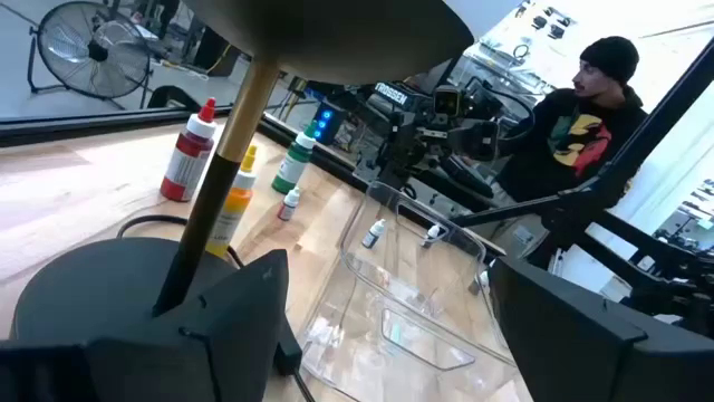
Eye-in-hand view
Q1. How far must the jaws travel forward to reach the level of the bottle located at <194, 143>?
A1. ~11.6 inches

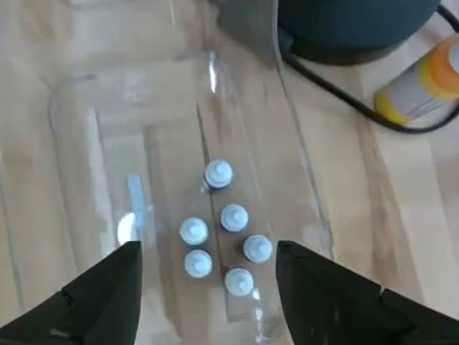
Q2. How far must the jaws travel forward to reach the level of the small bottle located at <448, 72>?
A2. ~5.4 inches

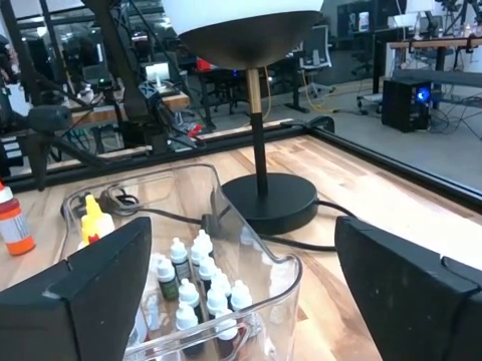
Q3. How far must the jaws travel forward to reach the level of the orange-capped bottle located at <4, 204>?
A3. ~11.8 inches

